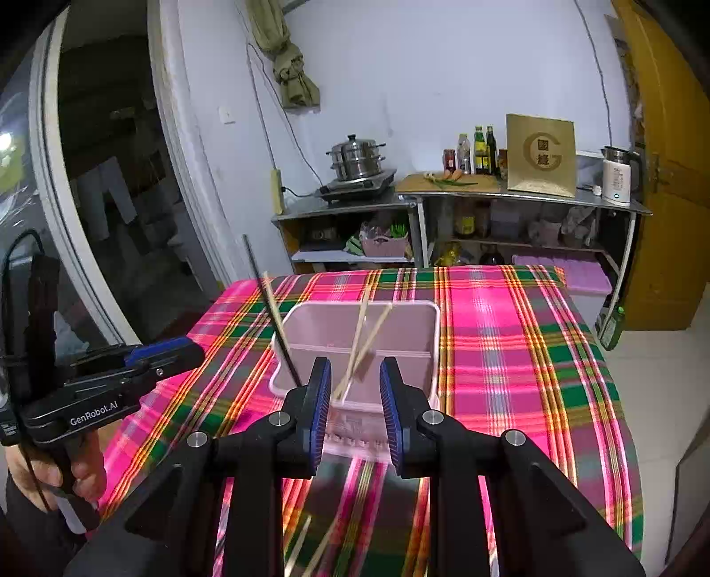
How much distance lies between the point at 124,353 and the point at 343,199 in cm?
118.0

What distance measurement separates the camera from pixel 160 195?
7.574ft

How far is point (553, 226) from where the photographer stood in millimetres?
1100

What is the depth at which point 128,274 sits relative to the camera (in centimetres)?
216.4

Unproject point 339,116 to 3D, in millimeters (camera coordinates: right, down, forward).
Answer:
(-81, -1063, 1347)

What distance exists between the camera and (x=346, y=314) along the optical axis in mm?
274

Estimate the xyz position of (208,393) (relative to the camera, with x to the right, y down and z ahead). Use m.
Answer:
(-0.236, 0.155, 0.381)

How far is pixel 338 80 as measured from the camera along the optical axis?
1205 mm

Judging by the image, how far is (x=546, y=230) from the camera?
3.684 ft

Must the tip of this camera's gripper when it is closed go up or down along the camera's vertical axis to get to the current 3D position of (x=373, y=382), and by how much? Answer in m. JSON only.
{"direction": "down", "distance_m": 0.042}

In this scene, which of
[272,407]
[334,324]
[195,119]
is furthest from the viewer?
[195,119]

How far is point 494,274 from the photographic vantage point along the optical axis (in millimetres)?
495

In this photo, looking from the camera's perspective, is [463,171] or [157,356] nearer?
[157,356]

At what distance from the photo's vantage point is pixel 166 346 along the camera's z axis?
16.4cm

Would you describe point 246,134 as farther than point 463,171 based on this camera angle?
No

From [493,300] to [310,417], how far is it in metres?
0.43

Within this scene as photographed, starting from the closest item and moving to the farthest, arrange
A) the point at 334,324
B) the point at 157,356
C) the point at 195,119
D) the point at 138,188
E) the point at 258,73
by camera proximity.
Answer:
1. the point at 157,356
2. the point at 334,324
3. the point at 195,119
4. the point at 258,73
5. the point at 138,188

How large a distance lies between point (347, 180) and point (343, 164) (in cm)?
8.5

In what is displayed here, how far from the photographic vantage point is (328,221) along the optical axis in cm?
143.5

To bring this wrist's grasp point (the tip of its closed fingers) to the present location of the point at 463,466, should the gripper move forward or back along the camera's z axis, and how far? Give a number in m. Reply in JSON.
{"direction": "back", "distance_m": 0.073}

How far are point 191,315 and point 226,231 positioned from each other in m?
1.31

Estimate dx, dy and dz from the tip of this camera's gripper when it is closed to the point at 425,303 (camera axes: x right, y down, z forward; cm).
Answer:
(6.4, -3.1, 11.1)

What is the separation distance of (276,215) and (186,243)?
926mm

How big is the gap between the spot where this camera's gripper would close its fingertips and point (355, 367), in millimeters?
100

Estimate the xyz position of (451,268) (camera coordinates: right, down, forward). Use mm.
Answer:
(206, -62, 546)

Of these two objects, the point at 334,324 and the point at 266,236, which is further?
the point at 266,236

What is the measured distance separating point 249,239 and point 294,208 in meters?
0.29
